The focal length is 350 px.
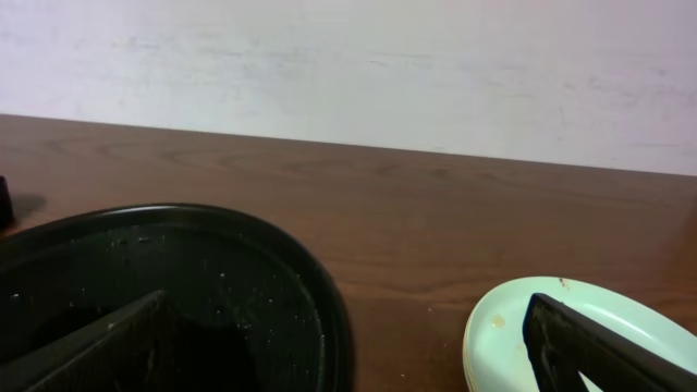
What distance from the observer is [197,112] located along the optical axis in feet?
2.00

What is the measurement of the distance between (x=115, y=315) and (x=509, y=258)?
0.38 m

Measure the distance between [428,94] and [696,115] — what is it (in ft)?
1.35

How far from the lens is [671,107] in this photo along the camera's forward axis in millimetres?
539

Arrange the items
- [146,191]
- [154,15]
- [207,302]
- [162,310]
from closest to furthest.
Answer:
[162,310]
[207,302]
[146,191]
[154,15]

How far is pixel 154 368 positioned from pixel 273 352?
0.653ft

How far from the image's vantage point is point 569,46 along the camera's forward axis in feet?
1.67

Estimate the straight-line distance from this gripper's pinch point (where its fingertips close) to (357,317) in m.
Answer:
0.22

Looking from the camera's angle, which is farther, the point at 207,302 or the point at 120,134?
the point at 120,134

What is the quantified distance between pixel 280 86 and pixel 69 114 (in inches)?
15.70

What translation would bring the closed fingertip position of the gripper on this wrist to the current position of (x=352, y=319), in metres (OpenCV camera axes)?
(0.006, 0.071, 0.205)

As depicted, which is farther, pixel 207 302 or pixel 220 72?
pixel 220 72

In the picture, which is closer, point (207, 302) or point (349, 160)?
point (207, 302)

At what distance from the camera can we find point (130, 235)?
36.4 cm

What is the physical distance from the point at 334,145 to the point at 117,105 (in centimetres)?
38.9

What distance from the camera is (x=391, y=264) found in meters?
0.36

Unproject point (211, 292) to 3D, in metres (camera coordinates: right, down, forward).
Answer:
(-0.117, 0.086, 0.310)

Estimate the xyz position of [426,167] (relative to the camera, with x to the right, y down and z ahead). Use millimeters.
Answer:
(128, -43, 557)

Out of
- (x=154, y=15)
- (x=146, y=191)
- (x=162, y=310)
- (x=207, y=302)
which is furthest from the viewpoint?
(x=154, y=15)

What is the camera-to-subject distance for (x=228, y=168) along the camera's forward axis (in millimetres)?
512

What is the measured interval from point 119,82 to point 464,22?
564 mm

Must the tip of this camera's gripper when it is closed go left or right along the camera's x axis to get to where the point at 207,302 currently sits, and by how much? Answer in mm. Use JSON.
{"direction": "left", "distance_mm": 117}

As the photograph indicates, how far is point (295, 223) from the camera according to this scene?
1.340ft

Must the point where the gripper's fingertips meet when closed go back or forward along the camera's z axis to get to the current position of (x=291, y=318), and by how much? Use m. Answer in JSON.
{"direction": "forward", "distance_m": 0.196}

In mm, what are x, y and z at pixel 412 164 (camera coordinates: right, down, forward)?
(106, -47, 562)

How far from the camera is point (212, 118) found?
611 mm

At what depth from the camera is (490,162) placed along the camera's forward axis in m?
0.59
